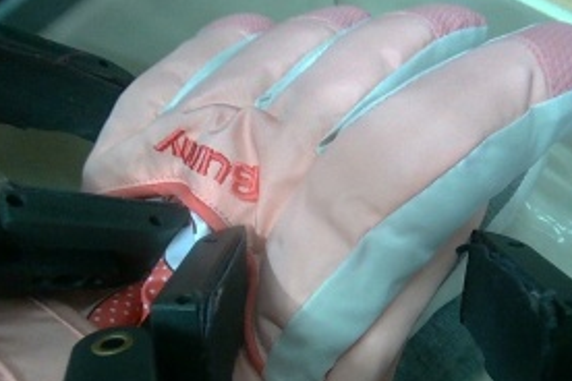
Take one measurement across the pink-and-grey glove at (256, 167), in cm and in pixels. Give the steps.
Real span ≈ 8.2 cm
Opposite edges: (137, 82), (432, 293)
Apparent span = √((432 − 137)² + (293 − 82)²) = 363 px
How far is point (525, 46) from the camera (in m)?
0.079
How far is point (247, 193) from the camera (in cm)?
8.6
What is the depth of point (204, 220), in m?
0.088
